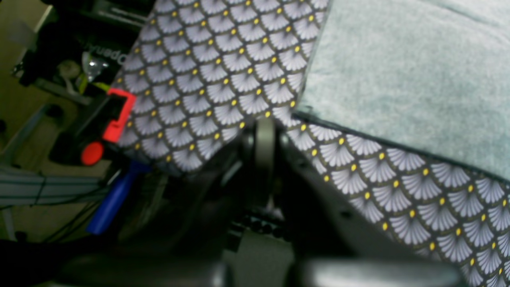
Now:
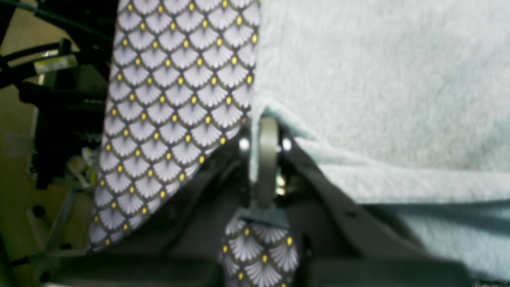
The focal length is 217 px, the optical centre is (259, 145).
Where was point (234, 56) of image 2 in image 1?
out of view
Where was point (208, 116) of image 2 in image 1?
out of view
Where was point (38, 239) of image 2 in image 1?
out of view
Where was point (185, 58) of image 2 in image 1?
out of view
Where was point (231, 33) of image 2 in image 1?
out of view
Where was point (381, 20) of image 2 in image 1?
out of view
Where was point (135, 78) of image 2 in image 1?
out of view
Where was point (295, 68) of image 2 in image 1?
out of view
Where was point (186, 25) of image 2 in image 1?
out of view
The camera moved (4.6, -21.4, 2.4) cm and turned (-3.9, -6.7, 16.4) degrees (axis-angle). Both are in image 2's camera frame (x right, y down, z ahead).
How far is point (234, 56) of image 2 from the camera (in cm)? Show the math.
In image 1: out of view, so can't triangulate
Estimated depth ≈ 21.7 cm
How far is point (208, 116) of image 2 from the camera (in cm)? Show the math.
In image 1: out of view, so can't triangulate
Estimated depth ≈ 21.9 cm
